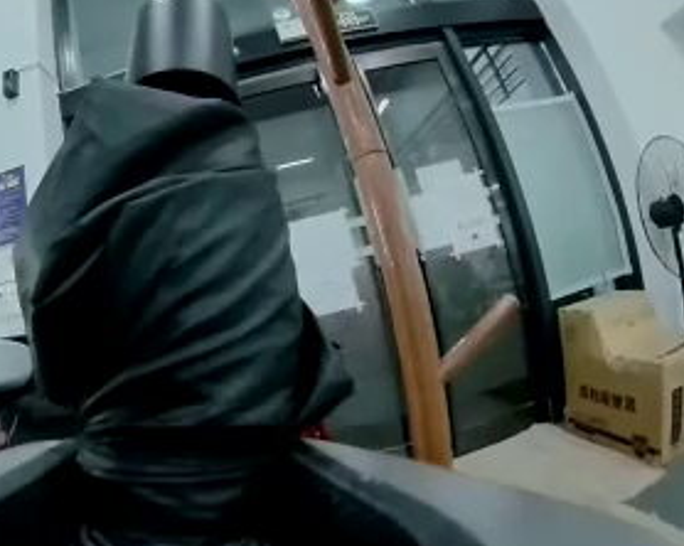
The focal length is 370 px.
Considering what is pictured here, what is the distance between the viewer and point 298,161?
6.817 feet

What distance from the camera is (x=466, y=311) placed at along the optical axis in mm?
2223

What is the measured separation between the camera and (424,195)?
7.282ft

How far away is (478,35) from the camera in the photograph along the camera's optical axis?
2438 millimetres

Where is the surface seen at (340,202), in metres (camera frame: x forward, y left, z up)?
(2.106, -0.002, 0.384)

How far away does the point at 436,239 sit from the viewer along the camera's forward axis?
87.08 inches

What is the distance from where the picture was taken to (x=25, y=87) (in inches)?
57.32

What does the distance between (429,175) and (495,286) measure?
0.729m

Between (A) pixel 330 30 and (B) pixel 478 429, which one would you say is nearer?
(A) pixel 330 30

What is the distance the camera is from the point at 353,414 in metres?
2.024

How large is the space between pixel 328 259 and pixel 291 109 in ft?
2.955

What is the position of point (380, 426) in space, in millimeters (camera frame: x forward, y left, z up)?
(2058, -239, -825)

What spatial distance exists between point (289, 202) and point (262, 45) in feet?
3.245

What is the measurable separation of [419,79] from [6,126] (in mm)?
2520

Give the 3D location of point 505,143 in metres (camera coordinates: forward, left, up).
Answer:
(2.282, -1.009, 0.740)

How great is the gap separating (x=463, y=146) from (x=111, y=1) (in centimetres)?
266.3

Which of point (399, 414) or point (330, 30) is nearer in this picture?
point (330, 30)

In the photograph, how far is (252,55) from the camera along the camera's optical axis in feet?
6.553

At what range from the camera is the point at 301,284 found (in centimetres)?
199.9

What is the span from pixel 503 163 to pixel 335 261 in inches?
46.14
